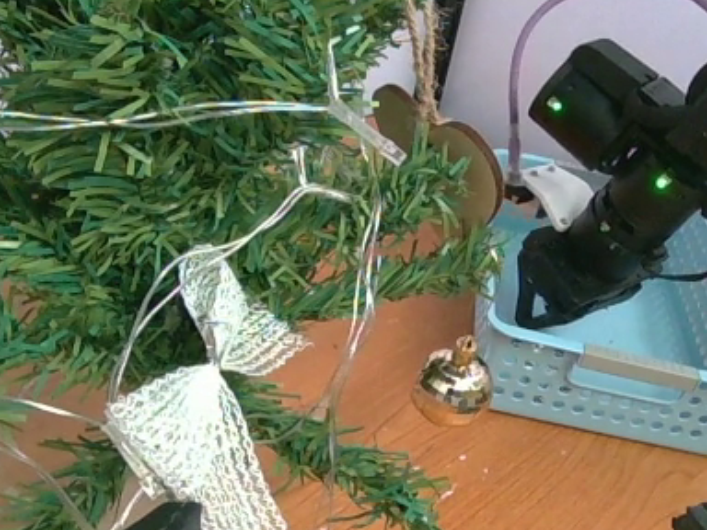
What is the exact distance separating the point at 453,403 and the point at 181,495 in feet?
0.48

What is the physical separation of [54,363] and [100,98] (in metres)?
0.09

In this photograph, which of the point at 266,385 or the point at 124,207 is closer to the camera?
the point at 124,207

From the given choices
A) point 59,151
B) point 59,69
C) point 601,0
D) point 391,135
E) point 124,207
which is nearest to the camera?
point 59,69

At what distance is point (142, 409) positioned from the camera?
21.0 centimetres

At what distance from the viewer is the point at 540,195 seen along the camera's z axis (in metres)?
0.53

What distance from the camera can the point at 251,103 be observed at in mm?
204

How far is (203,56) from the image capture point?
21.3 cm

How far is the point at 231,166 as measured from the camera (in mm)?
233

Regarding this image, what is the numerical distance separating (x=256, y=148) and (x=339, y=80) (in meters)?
0.04

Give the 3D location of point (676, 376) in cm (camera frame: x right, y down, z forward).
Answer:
(21.2, 7.3, 45.0)

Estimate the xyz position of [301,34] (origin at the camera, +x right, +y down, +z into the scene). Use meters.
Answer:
(-0.014, -0.062, 0.199)

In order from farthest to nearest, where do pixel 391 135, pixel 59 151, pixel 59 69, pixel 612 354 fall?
pixel 612 354 > pixel 391 135 > pixel 59 151 > pixel 59 69

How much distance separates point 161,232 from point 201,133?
4.1 centimetres

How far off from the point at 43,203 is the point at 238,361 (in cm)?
8.0

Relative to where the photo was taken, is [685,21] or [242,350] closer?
[242,350]

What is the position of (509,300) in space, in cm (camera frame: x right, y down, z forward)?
(13.2, 3.1, 59.9)

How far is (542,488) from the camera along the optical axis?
1.517 feet

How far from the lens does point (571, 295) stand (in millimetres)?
491

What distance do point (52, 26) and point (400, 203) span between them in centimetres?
12.2

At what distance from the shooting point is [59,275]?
0.24 m

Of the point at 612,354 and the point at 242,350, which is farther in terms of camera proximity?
the point at 612,354

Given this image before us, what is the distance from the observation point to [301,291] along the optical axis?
29.9cm
